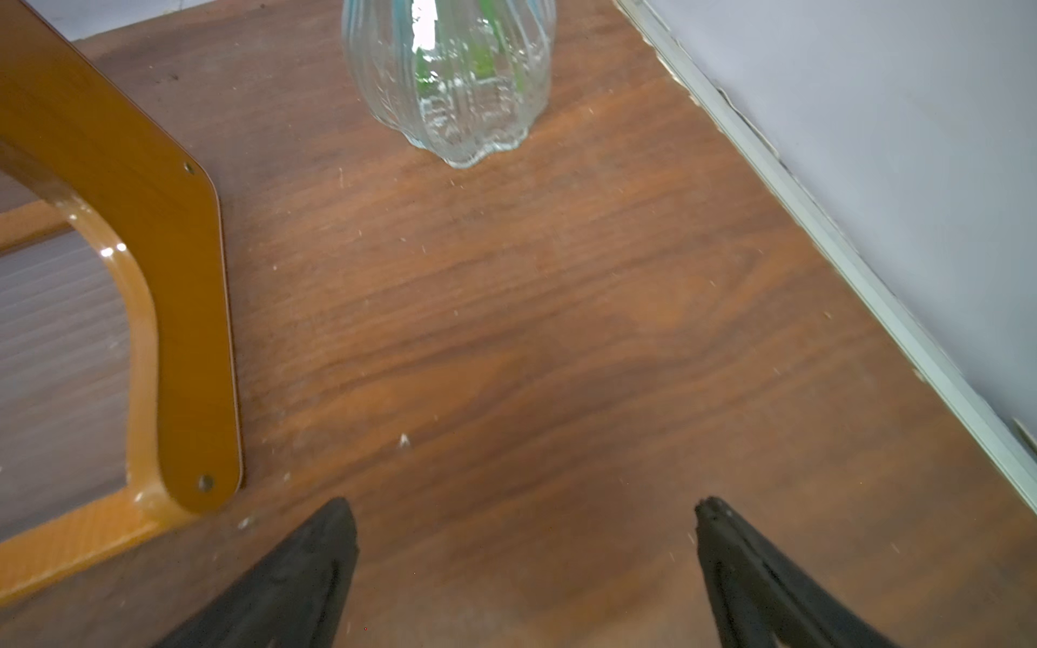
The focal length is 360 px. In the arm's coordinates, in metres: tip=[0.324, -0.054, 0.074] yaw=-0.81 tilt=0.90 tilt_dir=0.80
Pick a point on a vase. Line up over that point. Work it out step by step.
Vase: pixel (448, 61)
Spot straight below the gripper: (531, 512)
Offset right in the image ~ -0.038 m
Offset up in the image ~ 0.187 m
Image right, in the arm's axes = (cos(yaw), sin(yaw)) = (cos(-0.81), sin(-0.81)) = (0.689, -0.724)
Image up, in the arm's axes = (-sin(yaw), cos(yaw)) = (0.724, 0.689)
Move = offset right * image right + offset up * image up = -0.038 * (0.689, -0.724) + 0.187 * (0.724, 0.689) = (0.109, 0.156) m
Target = tip + move = (0.324, -0.054) + (0.109, 0.156) = (0.433, 0.102) m
Distance to move = sqrt(0.109**2 + 0.156**2) = 0.190 m
Lined up before moving (within 0.02 m)? 0.190 >= 0.02, so no
